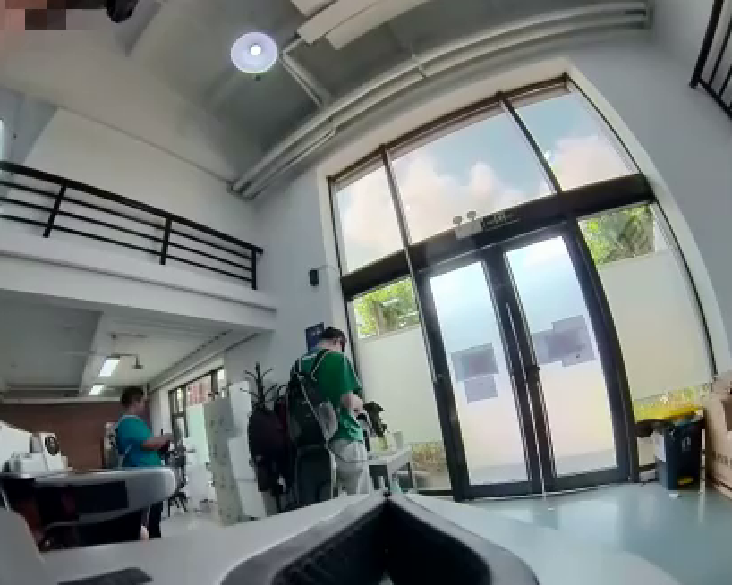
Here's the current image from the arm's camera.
From the lens, pixel x=335, y=319 is about 3.05 m away.
From where the picture was taken, pixel x=573, y=140 is about 2.43 m away.
From where the picture was taken, pixel x=493, y=308 is about 2.41 m away.
The camera is separated from pixel x=376, y=278 by 3.17 m.
